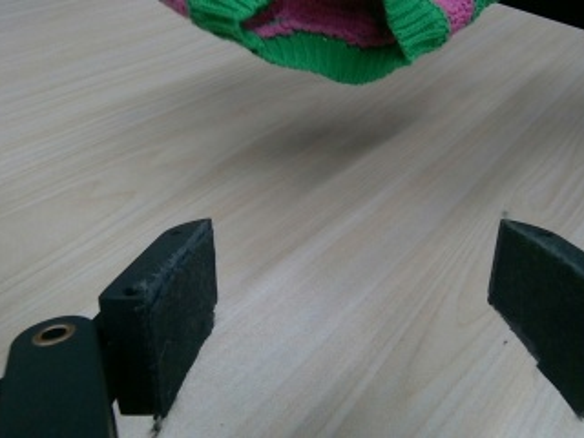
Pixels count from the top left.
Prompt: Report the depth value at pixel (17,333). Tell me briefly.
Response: In camera coordinates, pixel (17,333) has a depth of 17 cm.

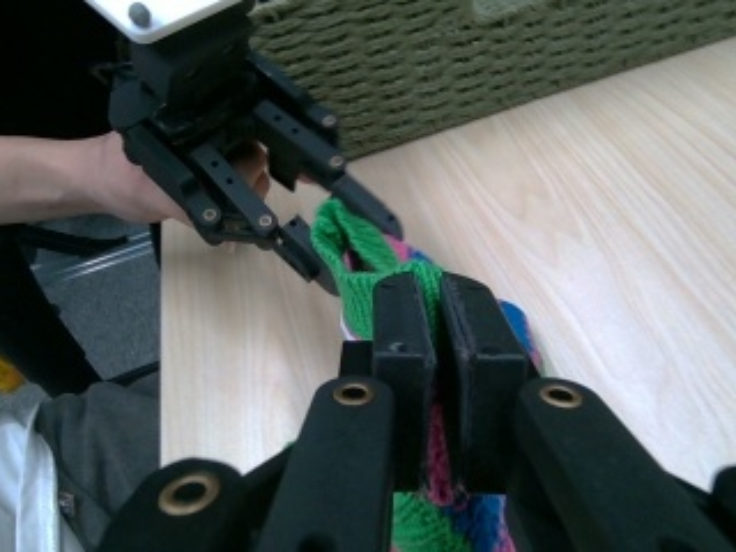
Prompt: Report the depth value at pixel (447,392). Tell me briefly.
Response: In camera coordinates, pixel (447,392) has a depth of 9 cm.

